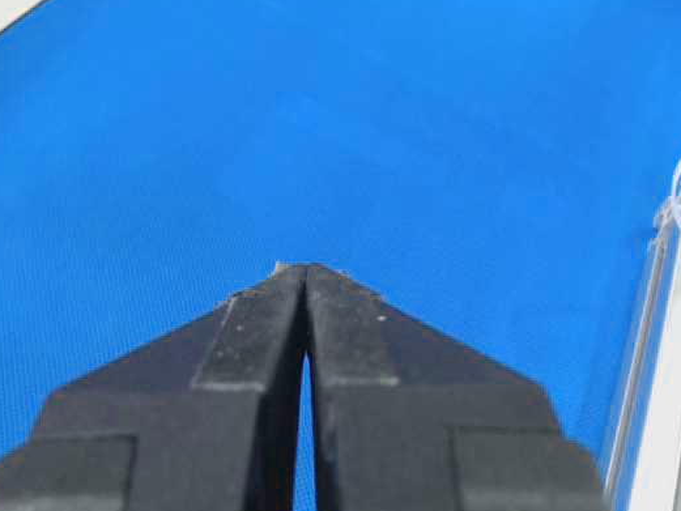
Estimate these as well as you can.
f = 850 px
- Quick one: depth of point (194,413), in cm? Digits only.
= 8.9
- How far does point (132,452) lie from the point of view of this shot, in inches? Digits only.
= 3.2
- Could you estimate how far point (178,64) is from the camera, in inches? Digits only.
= 13.4
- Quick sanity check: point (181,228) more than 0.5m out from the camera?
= no
